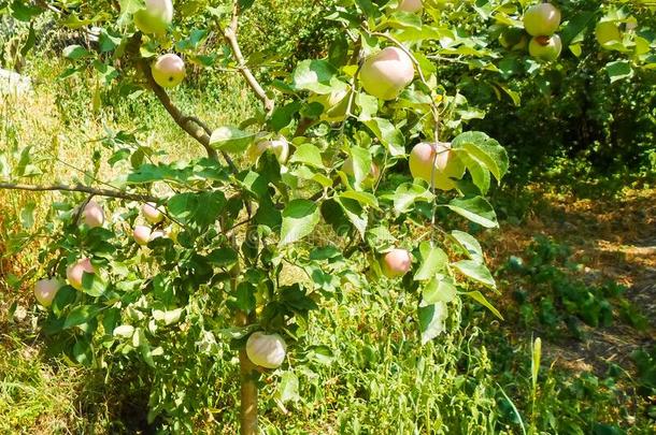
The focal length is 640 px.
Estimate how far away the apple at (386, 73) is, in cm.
80.2
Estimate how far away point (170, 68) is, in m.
1.173
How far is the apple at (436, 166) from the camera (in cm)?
87.4
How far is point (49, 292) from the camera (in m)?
1.263
